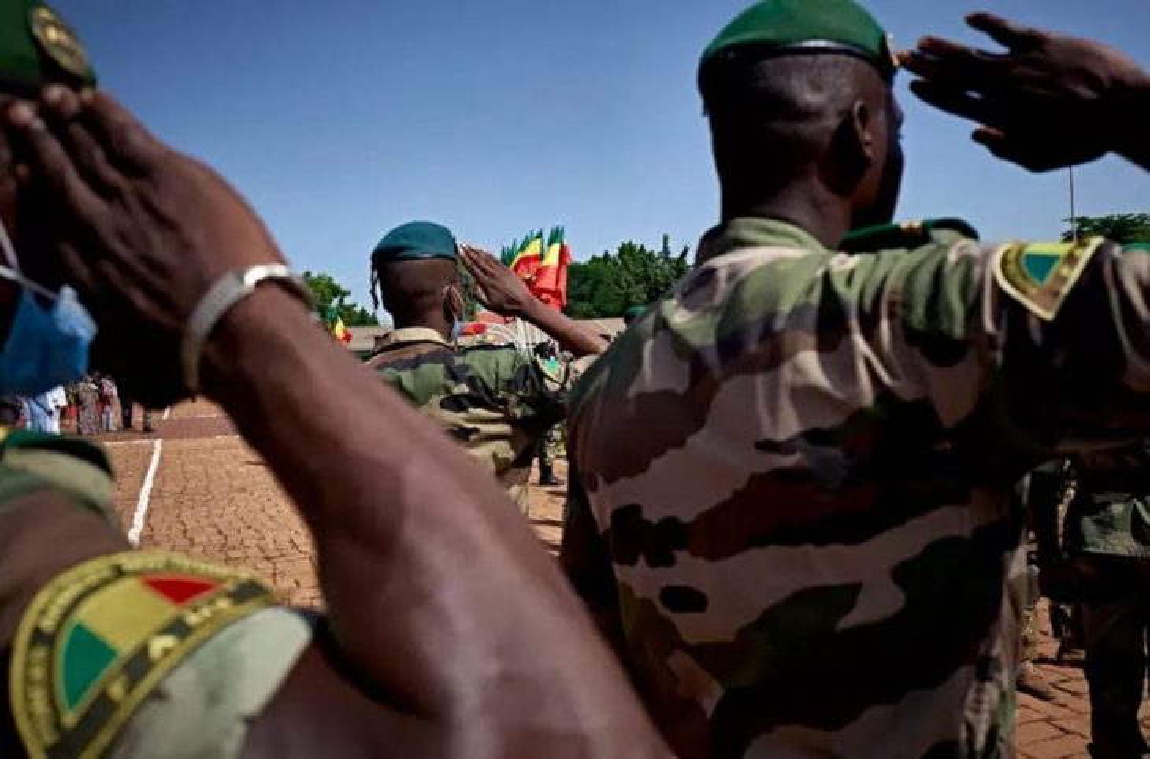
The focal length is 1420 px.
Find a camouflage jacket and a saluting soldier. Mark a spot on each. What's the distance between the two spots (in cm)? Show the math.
Camouflage jacket: at (479, 399), depth ≈ 362.7 cm
Saluting soldier: at (476, 373), depth ≈ 363.0 cm
Offset in the image plane ≈ 6.5 cm
Depth offset = 363.0 − 362.7 = 0.3 cm
Distance = √(offset in the image plane² + depth offset²) = √(6.5² + 0.3²) = 6.5 cm
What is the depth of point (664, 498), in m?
2.055
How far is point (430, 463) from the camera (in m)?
1.484
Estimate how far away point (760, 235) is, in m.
2.062
